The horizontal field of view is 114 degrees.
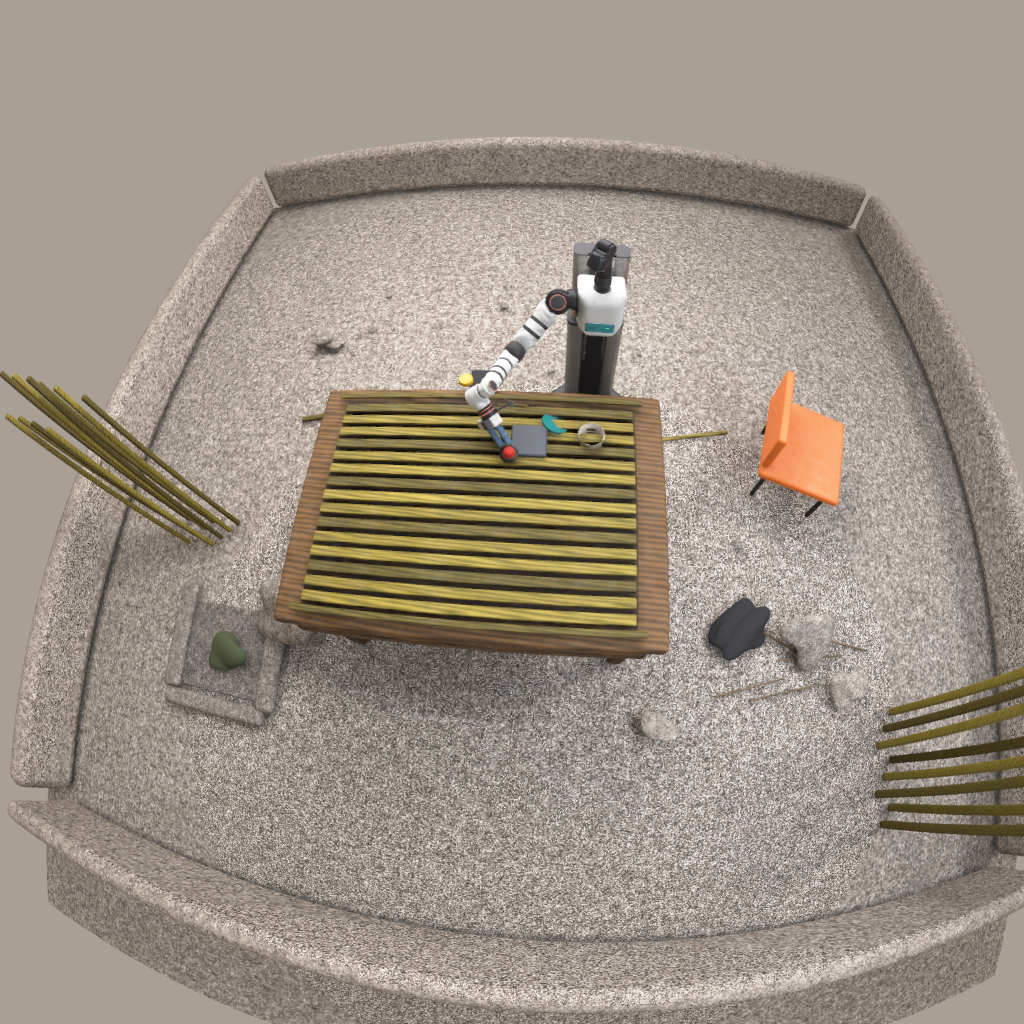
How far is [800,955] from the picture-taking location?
1.359m

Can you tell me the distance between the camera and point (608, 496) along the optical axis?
1.860 m

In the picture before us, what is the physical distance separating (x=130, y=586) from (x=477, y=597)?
2547 millimetres

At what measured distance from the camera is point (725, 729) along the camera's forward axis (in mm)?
2215

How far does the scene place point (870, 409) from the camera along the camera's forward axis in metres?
2.911

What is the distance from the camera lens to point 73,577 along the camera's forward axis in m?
2.364

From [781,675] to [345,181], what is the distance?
17.089 ft

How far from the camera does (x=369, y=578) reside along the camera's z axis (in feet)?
5.927

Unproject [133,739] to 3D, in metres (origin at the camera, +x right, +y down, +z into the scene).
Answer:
(-2.259, 1.358, 2.281)

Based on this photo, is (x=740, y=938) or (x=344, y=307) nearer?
(x=740, y=938)

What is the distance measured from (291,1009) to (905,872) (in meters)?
3.413

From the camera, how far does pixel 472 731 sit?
2.296 metres

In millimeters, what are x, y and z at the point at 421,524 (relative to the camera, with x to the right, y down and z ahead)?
(-330, 46, 1856)

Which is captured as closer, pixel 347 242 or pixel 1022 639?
pixel 1022 639

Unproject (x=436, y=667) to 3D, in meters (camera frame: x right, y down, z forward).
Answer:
(-0.370, 0.763, 2.431)

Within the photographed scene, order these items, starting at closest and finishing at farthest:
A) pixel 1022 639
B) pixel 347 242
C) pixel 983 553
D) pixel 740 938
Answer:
pixel 740 938, pixel 1022 639, pixel 983 553, pixel 347 242

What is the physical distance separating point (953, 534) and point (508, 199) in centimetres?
437.2

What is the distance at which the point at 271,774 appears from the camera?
222.1cm

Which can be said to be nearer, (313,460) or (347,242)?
(313,460)

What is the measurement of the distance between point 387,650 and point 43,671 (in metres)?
2.205

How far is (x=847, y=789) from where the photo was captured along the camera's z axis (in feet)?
6.579

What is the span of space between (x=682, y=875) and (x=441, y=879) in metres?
1.148

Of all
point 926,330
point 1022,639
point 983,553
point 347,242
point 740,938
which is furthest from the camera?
point 347,242
